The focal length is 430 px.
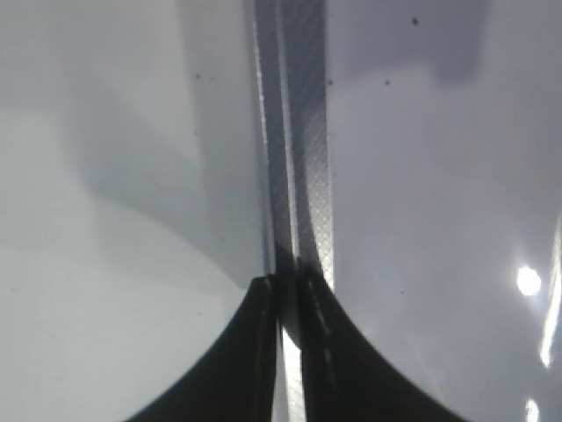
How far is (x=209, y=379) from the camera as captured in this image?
7.2 centimetres

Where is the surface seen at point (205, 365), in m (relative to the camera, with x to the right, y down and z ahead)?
(-0.013, 0.030, 0.077)

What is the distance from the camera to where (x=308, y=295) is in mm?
105

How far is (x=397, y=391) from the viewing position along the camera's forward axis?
2.71 inches

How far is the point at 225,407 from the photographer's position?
0.210ft

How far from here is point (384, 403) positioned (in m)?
0.065

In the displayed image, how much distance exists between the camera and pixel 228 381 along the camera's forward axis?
7.2cm

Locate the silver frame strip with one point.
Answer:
(302,132)

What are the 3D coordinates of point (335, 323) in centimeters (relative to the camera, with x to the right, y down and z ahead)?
(1.1, 2.7, 9.2)

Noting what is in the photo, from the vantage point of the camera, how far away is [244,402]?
0.223ft

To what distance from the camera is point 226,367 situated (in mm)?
76
